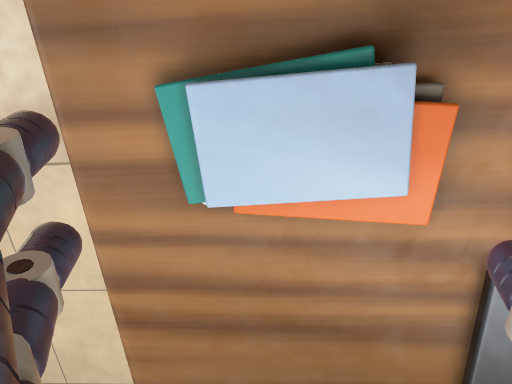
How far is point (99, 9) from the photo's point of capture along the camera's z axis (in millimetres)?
242

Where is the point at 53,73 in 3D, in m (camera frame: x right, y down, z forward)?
(-0.127, -0.074, 0.261)

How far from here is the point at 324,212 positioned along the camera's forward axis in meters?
0.275

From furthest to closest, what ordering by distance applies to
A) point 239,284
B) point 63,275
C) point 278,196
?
point 239,284, point 278,196, point 63,275

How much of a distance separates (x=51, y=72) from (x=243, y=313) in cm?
22.5

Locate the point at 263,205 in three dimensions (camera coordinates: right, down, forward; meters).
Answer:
(0.005, 0.009, 0.276)

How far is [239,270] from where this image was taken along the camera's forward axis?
321mm

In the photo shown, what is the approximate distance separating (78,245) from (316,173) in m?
0.142

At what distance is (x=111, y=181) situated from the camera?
0.962ft

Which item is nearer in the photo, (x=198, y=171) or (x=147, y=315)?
(x=198, y=171)

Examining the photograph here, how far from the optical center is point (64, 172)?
1.177 metres

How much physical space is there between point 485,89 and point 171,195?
212mm

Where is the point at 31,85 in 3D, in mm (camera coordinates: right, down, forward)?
(-577, -274, 1070)

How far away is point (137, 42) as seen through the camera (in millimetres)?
249

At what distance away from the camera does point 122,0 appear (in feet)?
0.786

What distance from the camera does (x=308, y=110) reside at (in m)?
0.241

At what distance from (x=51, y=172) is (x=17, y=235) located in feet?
0.884

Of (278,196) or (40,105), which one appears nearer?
(278,196)

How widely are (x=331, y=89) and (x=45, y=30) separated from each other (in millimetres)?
174

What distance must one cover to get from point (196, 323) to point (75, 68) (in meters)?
0.217

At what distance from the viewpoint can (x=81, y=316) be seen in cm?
142.4

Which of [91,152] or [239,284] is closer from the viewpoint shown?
[91,152]

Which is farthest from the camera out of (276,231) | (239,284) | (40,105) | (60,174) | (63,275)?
(60,174)
